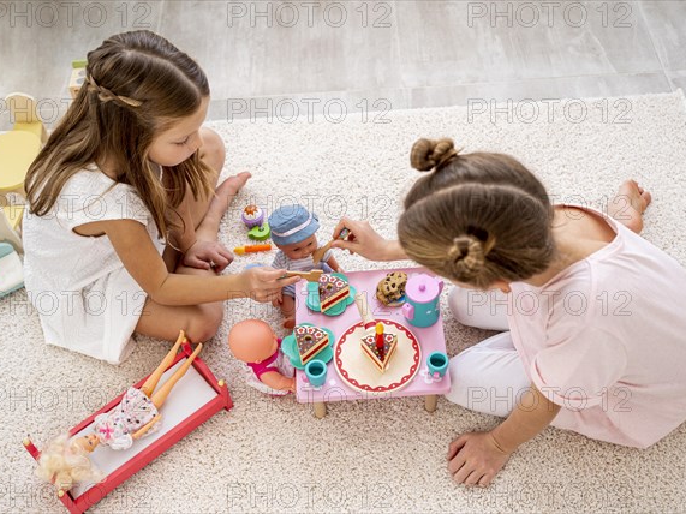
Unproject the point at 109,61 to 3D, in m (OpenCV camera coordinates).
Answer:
(-0.33, -0.28, 1.00)

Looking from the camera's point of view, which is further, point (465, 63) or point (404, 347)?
point (465, 63)

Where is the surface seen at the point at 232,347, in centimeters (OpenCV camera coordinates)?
(-18, 15, 116)

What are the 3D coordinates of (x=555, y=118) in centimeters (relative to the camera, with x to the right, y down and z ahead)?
(50, -33, 165)

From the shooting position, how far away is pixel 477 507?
1156 mm

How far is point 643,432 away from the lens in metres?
1.14

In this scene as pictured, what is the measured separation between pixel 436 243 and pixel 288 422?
57 cm

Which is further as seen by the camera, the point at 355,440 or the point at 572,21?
the point at 572,21

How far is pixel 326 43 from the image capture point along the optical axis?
1848 millimetres

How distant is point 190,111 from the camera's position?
1050 mm

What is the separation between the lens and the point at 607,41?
5.90 feet

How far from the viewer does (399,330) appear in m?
1.21

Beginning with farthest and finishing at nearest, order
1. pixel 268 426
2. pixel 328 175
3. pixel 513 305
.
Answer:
pixel 328 175 → pixel 268 426 → pixel 513 305

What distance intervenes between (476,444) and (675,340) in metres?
0.37

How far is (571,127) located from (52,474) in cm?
128

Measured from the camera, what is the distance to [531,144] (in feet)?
5.26

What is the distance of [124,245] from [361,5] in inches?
43.4

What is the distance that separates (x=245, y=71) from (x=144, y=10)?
383 millimetres

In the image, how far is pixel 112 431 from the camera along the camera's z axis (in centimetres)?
116

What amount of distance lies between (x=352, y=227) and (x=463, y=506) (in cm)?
50

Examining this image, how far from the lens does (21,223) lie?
1.46 metres

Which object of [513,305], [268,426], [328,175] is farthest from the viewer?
[328,175]

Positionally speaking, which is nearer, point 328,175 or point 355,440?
point 355,440
